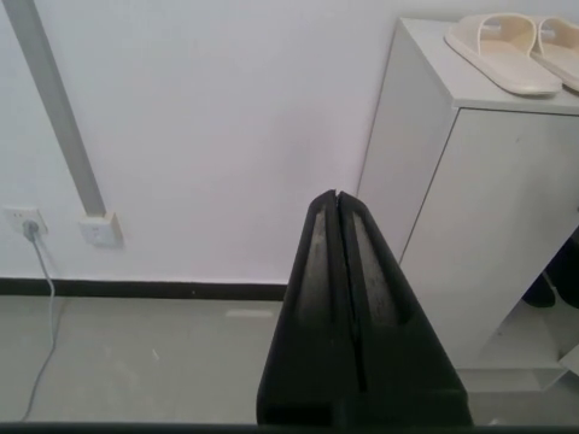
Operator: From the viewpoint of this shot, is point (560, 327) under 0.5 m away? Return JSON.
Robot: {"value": false}
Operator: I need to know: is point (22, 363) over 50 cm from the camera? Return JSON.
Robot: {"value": true}
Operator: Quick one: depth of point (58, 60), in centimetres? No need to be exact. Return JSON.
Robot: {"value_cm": 56}
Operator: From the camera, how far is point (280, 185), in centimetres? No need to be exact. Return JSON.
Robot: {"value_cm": 71}
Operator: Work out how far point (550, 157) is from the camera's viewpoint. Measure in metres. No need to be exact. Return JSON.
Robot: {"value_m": 0.39}
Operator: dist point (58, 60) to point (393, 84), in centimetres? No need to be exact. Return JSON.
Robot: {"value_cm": 47}
